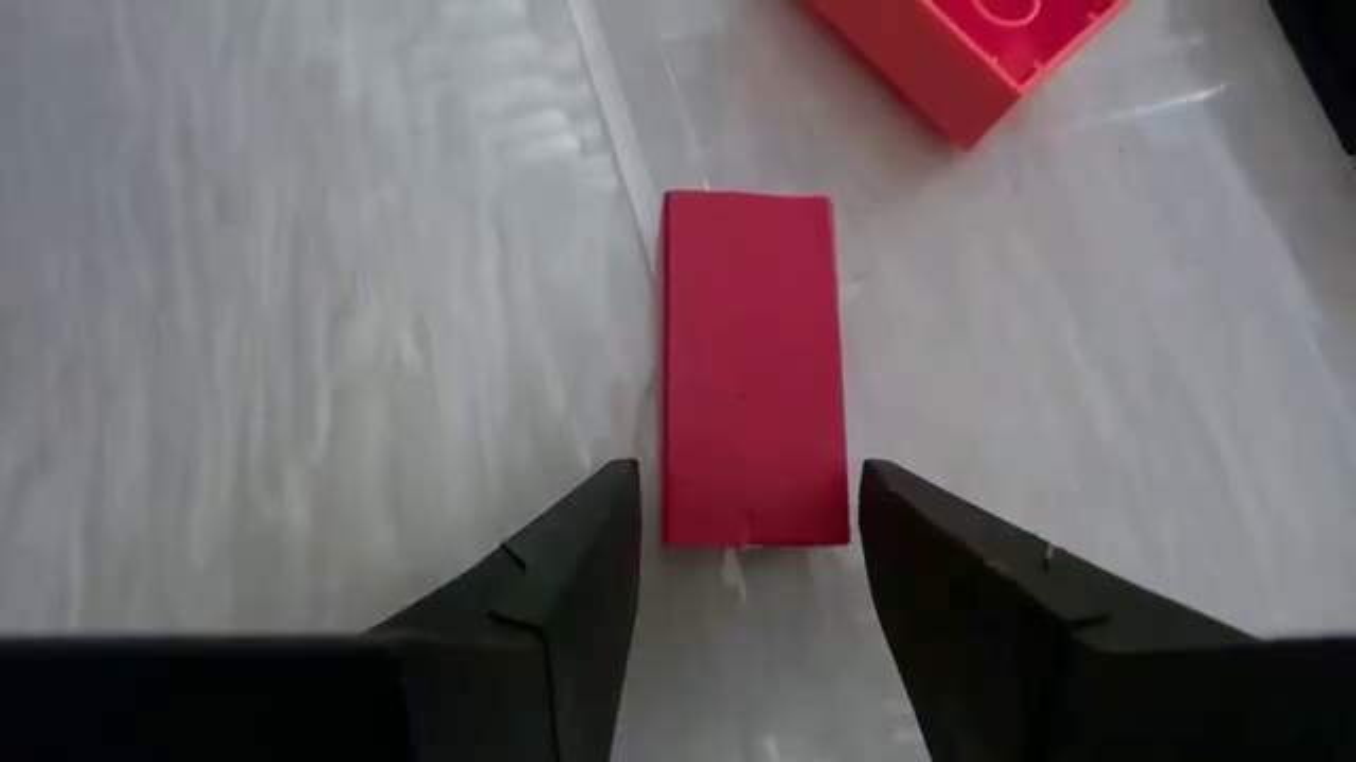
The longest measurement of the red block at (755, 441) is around 58 millimeters.
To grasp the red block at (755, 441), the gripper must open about 29 millimeters.
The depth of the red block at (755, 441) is 111 millimeters.
